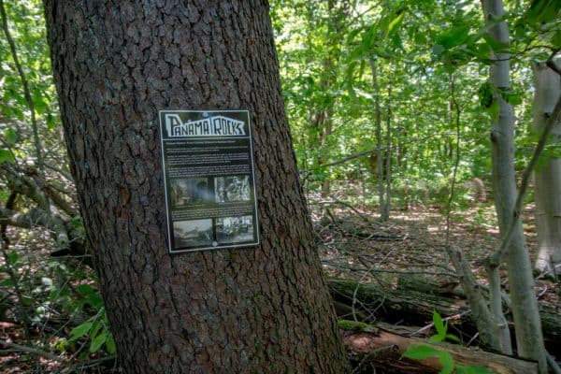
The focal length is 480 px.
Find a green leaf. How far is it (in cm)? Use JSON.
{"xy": [421, 352], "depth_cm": 132.8}
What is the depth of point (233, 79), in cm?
131.5
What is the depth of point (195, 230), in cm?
128.8
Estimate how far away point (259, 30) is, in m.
1.384
